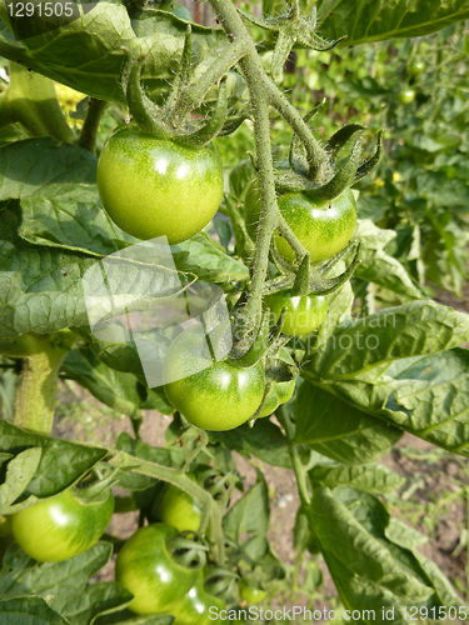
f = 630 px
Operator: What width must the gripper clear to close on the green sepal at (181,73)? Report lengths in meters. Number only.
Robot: 0.004
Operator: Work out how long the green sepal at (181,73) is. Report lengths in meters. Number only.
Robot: 0.032
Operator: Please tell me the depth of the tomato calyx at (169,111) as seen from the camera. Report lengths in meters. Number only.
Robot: 0.220
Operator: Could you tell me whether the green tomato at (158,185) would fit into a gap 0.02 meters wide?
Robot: no
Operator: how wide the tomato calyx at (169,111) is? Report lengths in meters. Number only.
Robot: 0.041
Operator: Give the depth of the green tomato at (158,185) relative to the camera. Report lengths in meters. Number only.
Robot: 0.218
